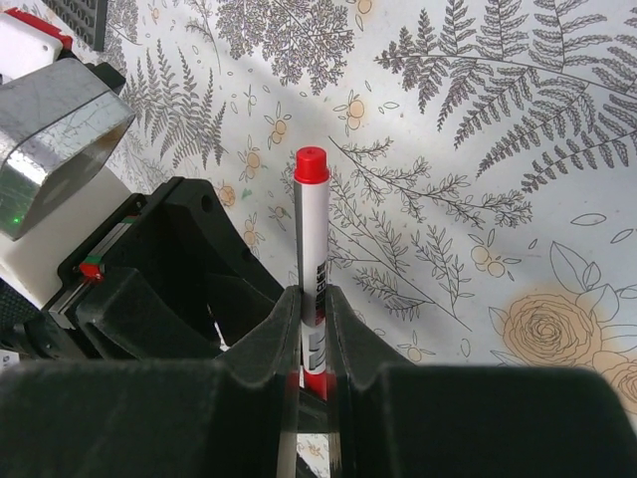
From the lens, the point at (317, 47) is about 0.23 m away.
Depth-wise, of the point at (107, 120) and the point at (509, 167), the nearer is the point at (107, 120).
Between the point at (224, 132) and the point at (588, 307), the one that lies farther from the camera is the point at (224, 132).
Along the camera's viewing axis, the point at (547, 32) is 0.16 m out.
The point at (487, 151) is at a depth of 0.19 m.
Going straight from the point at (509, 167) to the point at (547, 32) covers 0.06 m.
